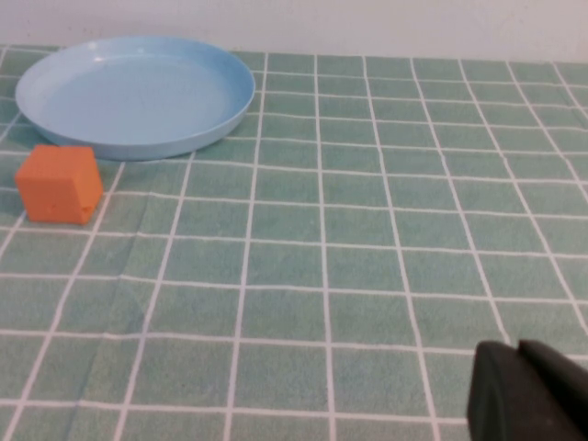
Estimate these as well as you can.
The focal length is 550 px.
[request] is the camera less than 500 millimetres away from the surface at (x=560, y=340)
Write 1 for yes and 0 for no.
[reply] 1
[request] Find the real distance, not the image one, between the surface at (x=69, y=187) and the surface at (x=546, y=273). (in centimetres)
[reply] 32.1
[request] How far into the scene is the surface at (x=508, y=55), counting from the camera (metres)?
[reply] 0.608
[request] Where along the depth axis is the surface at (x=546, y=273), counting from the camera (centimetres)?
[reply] 37.9
